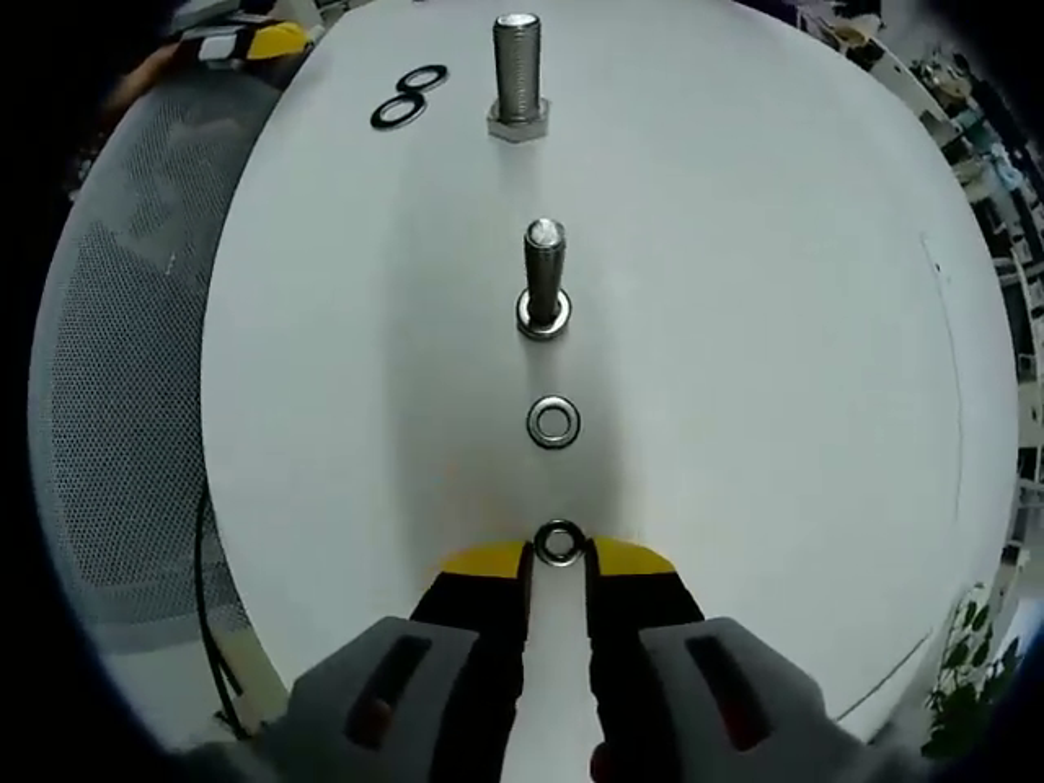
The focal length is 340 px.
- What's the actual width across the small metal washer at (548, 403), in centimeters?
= 1.9
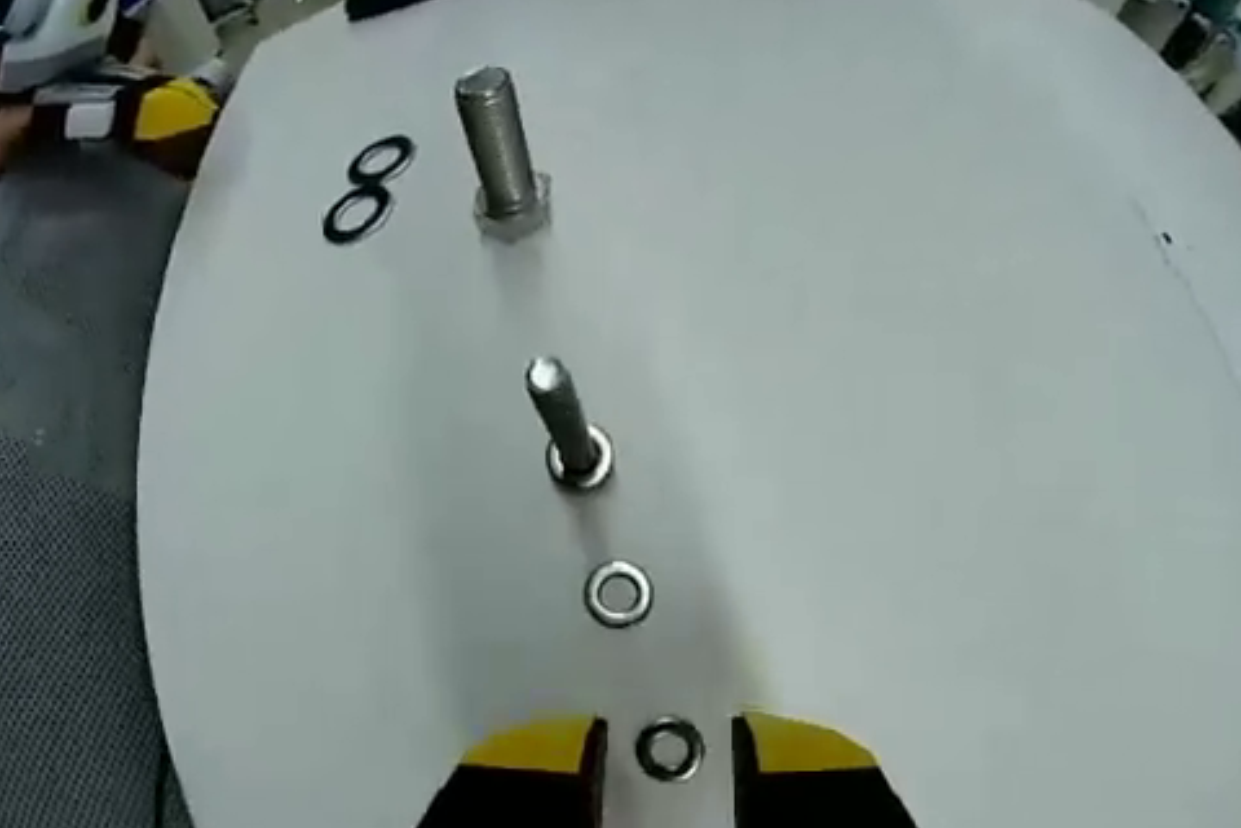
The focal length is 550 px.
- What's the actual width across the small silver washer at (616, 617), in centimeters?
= 1.9
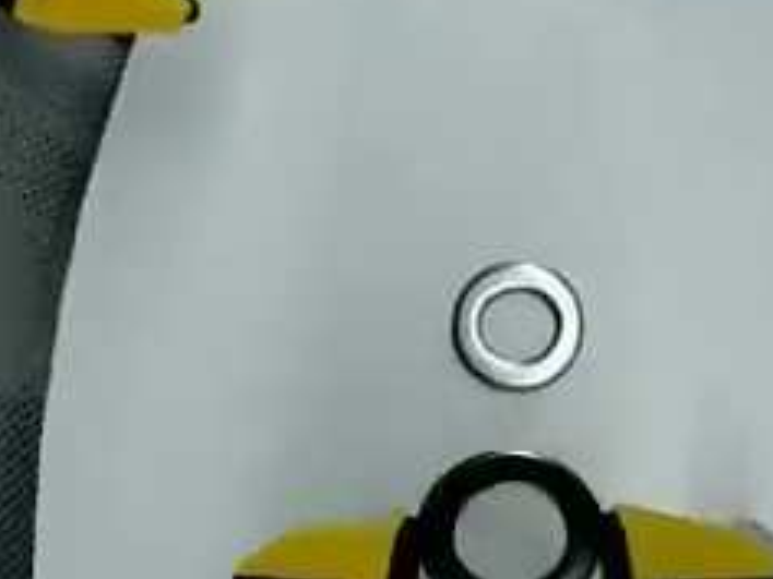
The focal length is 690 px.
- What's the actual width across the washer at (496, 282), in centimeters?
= 3.6
